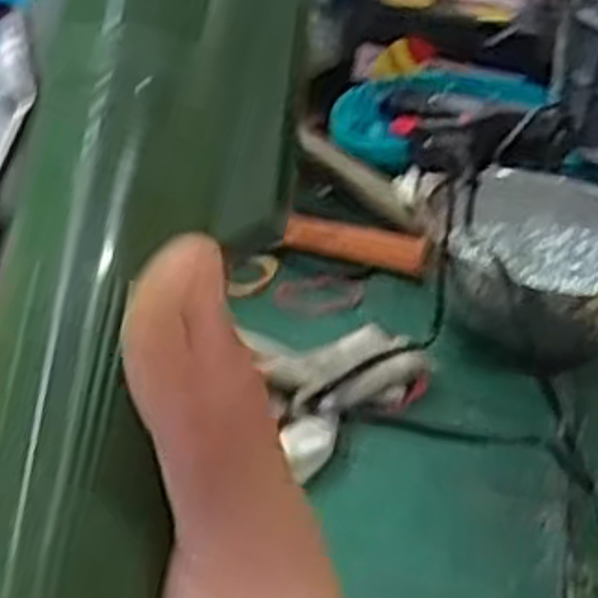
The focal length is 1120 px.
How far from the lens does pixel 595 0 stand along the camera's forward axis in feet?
2.35

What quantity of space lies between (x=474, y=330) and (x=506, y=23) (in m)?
0.33

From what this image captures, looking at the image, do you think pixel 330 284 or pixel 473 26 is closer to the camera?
pixel 330 284

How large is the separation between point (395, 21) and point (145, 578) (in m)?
0.72

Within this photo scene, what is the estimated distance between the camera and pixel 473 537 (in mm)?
537

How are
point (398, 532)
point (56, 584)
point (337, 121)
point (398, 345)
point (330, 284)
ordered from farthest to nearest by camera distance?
point (337, 121)
point (330, 284)
point (398, 345)
point (398, 532)
point (56, 584)

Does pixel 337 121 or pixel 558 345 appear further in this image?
pixel 337 121

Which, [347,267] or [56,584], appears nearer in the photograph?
[56,584]

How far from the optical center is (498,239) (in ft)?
2.32

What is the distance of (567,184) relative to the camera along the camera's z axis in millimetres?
693

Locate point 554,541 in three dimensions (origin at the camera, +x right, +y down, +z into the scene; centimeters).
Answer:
(11.9, 11.3, 53.1)

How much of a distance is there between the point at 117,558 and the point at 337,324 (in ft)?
1.53

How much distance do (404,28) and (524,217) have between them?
0.746 feet

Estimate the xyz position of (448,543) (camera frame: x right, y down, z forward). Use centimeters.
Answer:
(7.0, 11.4, 53.0)

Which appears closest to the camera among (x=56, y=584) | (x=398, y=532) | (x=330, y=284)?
(x=56, y=584)

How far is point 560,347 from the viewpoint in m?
0.62

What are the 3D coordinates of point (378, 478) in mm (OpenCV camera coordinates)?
(39, 88, 556)

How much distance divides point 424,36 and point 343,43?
0.205ft

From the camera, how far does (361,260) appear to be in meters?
0.71

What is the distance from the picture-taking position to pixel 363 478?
21.72 inches

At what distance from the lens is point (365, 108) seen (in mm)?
830

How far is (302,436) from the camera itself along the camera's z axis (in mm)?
540

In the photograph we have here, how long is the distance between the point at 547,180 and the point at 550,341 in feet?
0.41
